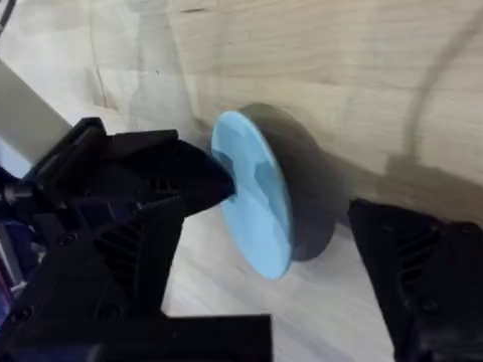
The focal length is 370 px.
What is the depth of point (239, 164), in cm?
25.3
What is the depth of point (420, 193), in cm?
17.7
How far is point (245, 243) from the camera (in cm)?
27.4
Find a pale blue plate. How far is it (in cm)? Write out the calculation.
Pixel: (257, 209)
Opposite edges: (229, 112), (277, 278)
Span in pixels = √((277 − 229)² + (278 − 112)²) = 173 px
True span ≈ 11.1 cm
Distance = focal length × true span ÷ span in pixels = 370 × 11.1 ÷ 173 = 23.7 cm
